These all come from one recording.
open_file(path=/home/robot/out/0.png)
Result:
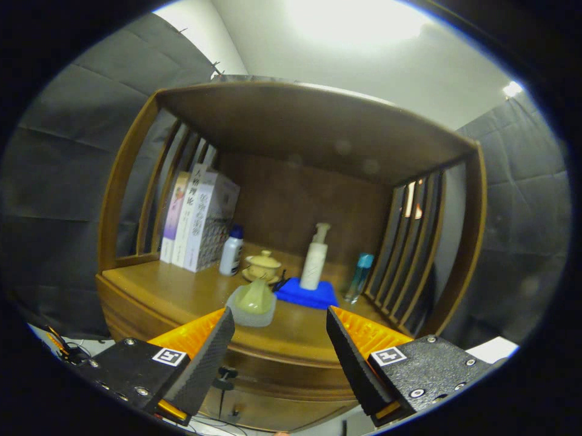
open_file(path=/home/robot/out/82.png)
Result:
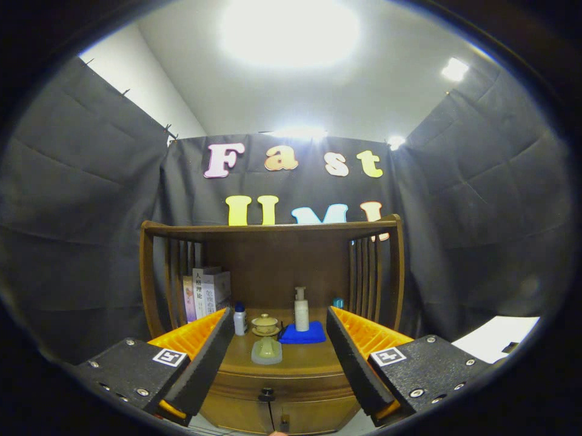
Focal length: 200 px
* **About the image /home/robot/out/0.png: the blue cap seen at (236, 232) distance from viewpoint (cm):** 42
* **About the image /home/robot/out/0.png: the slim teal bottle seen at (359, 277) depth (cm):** 43
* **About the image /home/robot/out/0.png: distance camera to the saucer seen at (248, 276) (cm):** 41
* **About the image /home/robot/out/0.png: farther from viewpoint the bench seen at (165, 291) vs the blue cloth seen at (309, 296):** blue cloth
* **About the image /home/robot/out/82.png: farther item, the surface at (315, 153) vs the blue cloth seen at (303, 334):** surface at (315, 153)
